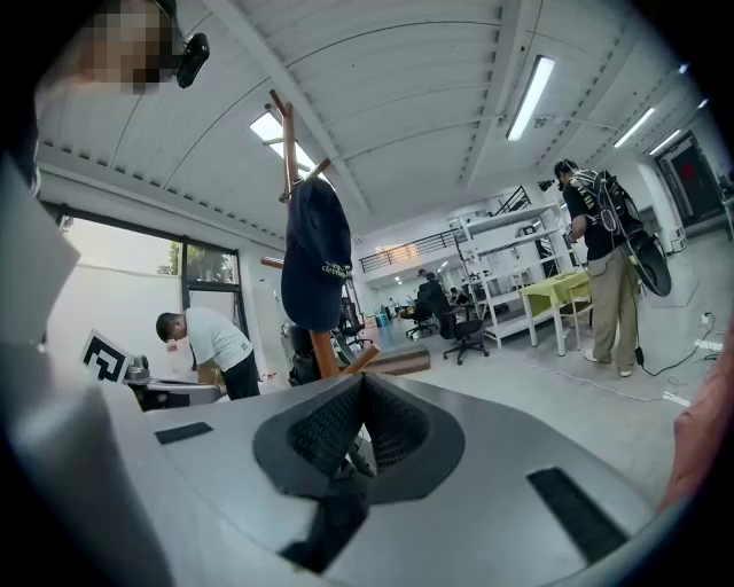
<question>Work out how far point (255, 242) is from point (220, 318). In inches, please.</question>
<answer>about 77.3 in</answer>
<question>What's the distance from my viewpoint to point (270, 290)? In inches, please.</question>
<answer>about 93.9 in</answer>
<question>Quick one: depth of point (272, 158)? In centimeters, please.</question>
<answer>about 152.0 cm</answer>
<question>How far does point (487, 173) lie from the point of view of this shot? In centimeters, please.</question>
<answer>about 247.9 cm</answer>
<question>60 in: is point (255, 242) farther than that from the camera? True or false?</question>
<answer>true</answer>
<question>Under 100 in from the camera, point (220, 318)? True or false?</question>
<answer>true</answer>
